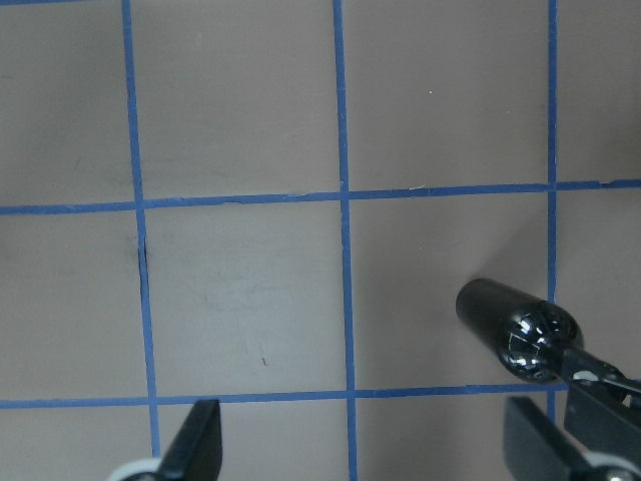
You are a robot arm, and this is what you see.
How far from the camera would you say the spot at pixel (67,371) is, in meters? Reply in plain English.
Measured from the camera, the spot at pixel (67,371) is 0.561m away.
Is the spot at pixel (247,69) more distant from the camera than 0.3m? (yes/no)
Yes.
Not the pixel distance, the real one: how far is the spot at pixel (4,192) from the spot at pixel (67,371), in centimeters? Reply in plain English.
The direct distance between the spot at pixel (4,192) and the spot at pixel (67,371) works out to 22.6cm.
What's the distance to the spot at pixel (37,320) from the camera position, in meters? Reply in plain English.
Seen from the camera, the spot at pixel (37,320) lies at a depth of 0.556m.
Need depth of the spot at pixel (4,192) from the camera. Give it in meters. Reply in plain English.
The spot at pixel (4,192) lies at roughly 0.545m from the camera.
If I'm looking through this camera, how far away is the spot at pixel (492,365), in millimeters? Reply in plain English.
The depth of the spot at pixel (492,365) is 555mm.
